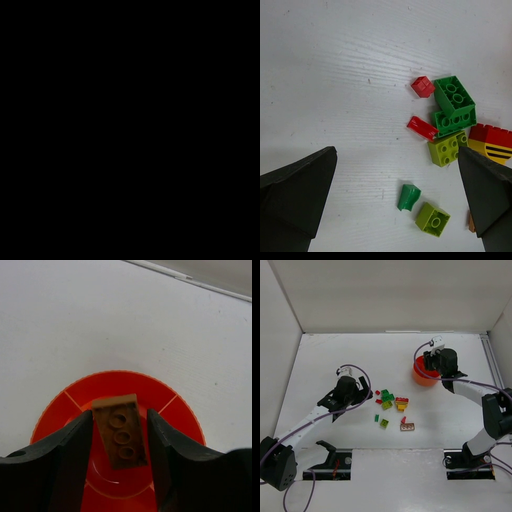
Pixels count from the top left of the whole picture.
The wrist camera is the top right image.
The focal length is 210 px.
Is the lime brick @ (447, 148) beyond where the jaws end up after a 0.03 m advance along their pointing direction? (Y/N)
Y
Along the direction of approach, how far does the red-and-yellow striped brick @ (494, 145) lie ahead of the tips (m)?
about 0.073 m
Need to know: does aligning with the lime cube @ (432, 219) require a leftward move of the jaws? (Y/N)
N
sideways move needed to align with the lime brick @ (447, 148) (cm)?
right 6.0 cm
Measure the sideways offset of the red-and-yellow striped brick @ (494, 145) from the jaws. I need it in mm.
right 127 mm
